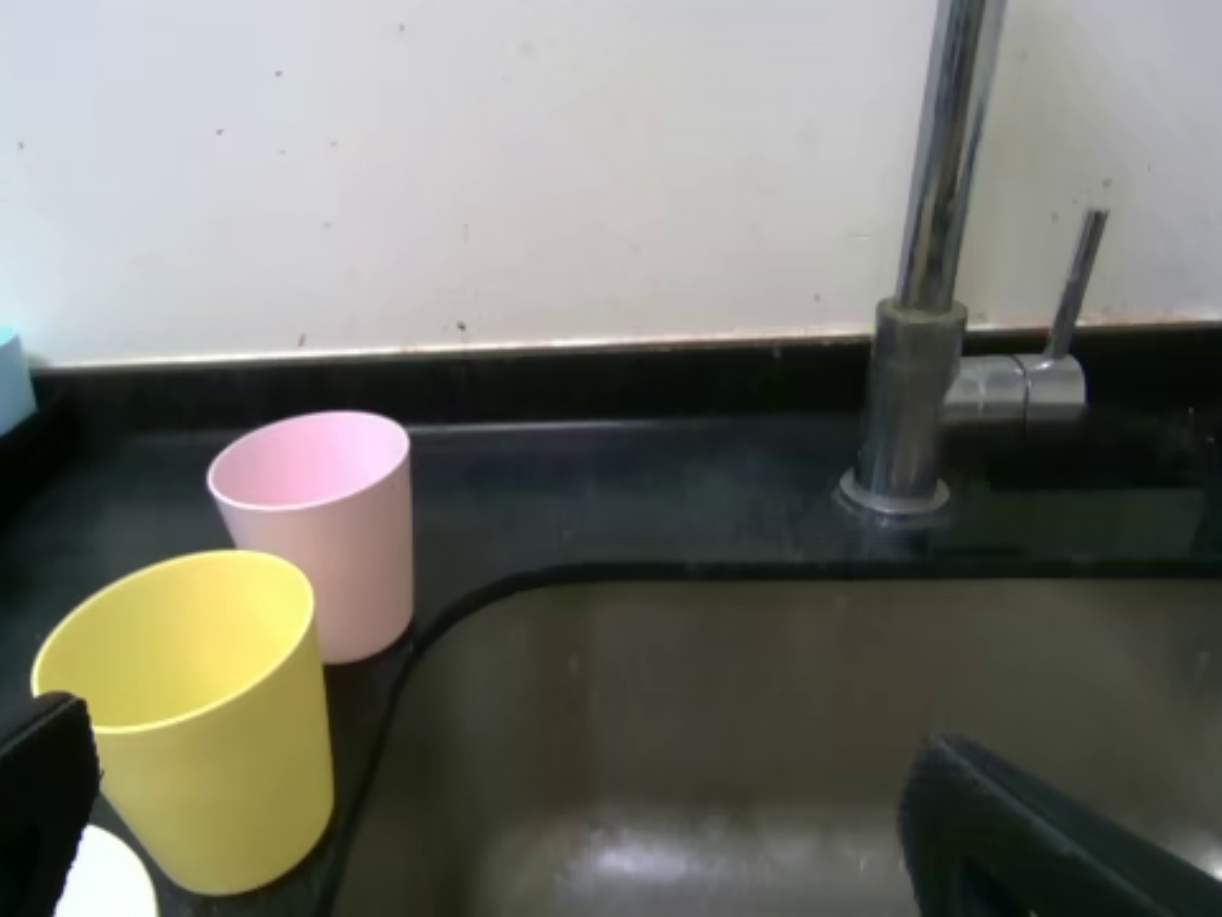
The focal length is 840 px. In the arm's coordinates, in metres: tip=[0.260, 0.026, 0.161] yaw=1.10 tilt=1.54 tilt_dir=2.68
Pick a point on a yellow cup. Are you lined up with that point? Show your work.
Yellow cup: pixel (199, 714)
Going straight down, the gripper lands: below the picture
Error right in the picture ≈ -0.086 m
Error up in the picture ≈ 0.080 m
Picture right, in the arm's axes = (cos(yaw), sin(yaw)) = (cos(1.10), sin(1.10)) = (0.454, 0.891)
Picture up, in the arm's axes = (-sin(yaw), cos(yaw)) = (-0.891, 0.454)
Move = error right × picture right + error up × picture up = -0.086 × (0.454, 0.891) + 0.080 × (-0.891, 0.454) = (-0.110, -0.040) m
New position = tip + move = (0.260, 0.026) + (-0.110, -0.040) = (0.150, -0.014) m
Length of the move = √((-0.110)² + (-0.040)²) = 0.117 m
Lined up (within 0.02 m)? 0.117 ≥ 0.02, so no
